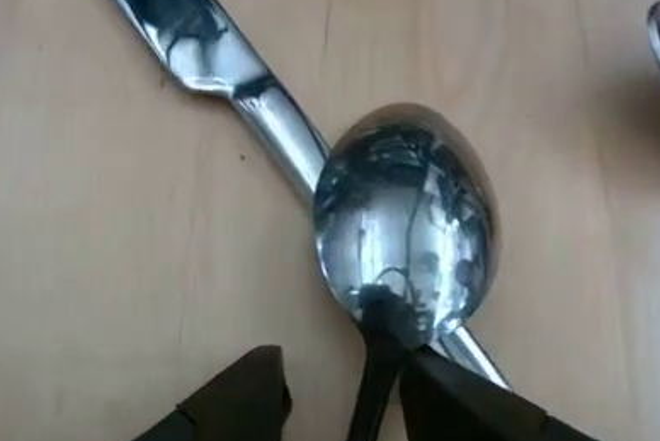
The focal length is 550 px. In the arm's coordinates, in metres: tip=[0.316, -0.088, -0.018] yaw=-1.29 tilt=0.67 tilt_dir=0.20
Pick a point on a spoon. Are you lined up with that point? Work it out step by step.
Spoon: at (403, 244)
Going straight down, the gripper lands at: (323, 371)
Error right in the image ≈ 0.012 m
Error up in the image ≈ 0.019 m
Image right, in the arm's axes = (cos(yaw), sin(yaw)) = (cos(-1.29), sin(-1.29)) = (0.277, -0.961)
Image up, in the arm's axes = (-sin(yaw), cos(yaw)) = (0.961, 0.277)
Move = error right * image right + error up * image up = 0.012 * (0.277, -0.961) + 0.019 * (0.961, 0.277) = (0.022, -0.006) m
New position = tip + move = (0.316, -0.088) + (0.022, -0.006) = (0.338, -0.094) m
Length of the move = sqrt(0.022^2 + (-0.006)^2) = 0.023 m
Lined up (within 0.02 m)? 0.023 >= 0.02, so no
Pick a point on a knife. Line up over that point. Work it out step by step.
Knife: at (218, 65)
Going straight down, the gripper lands at: (323, 371)
Error right in the image ≈ -0.022 m
Error up in the image ≈ 0.058 m
Image right, in the arm's axes = (cos(yaw), sin(yaw)) = (cos(-1.29), sin(-1.29)) = (0.277, -0.961)
Image up, in the arm's axes = (-sin(yaw), cos(yaw)) = (0.961, 0.277)
Move = error right * image right + error up * image up = -0.022 * (0.277, -0.961) + 0.058 * (0.961, 0.277) = (0.050, 0.037) m
New position = tip + move = (0.316, -0.088) + (0.050, 0.037) = (0.366, -0.051) m
Length of the move = sqrt(0.050^2 + 0.037^2) = 0.062 m
Already lined up (within 0.02 m)? 0.062 >= 0.02, so no
